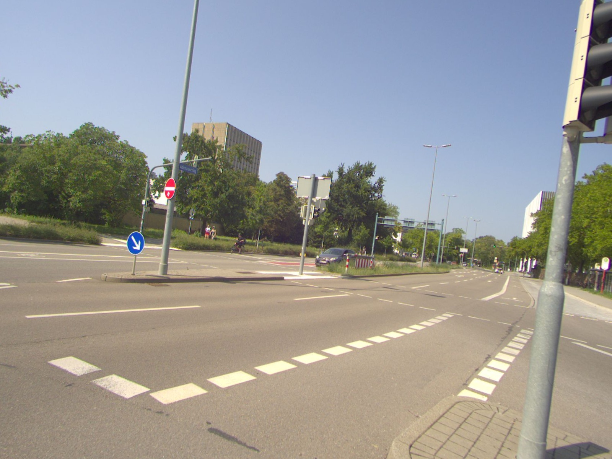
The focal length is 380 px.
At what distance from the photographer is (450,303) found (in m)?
13.6

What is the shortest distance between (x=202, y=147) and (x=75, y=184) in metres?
17.6

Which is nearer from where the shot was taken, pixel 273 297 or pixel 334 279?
pixel 273 297

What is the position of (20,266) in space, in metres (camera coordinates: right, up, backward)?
(-7.79, -0.97, -9.95)

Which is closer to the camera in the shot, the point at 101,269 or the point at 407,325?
the point at 407,325

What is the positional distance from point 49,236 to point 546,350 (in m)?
22.6

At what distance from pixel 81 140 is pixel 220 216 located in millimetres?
16874

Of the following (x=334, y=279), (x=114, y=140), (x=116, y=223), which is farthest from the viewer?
(x=116, y=223)

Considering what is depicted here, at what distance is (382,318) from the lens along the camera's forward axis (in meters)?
8.72

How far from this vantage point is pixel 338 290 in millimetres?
13067

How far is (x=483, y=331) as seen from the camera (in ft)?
28.8

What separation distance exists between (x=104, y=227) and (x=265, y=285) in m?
28.2

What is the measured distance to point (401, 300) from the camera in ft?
41.7

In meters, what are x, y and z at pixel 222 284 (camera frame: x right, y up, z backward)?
(-2.51, -1.57, -11.21)

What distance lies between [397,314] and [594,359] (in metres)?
3.92

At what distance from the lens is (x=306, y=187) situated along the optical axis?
59.2 feet

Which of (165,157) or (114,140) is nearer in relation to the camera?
(114,140)

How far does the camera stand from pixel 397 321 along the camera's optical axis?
8.63 m

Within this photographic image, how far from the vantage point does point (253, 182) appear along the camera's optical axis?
1716 inches

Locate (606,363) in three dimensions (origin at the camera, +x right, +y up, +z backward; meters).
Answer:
(5.67, -2.45, -7.34)

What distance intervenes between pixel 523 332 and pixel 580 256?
67.0 m

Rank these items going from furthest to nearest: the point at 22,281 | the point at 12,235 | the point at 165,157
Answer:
the point at 165,157 → the point at 12,235 → the point at 22,281

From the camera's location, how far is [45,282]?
25.8ft
